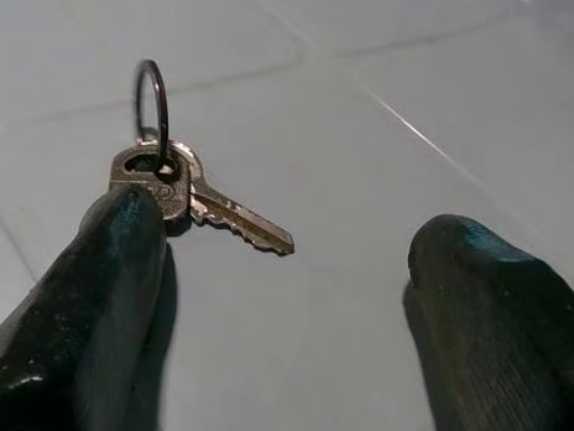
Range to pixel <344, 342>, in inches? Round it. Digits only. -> 4
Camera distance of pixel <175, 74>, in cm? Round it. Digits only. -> 15
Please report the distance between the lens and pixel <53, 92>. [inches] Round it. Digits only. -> 5
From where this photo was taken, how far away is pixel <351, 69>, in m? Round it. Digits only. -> 0.17
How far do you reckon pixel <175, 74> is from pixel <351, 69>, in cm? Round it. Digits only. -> 6
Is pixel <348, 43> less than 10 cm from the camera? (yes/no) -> no
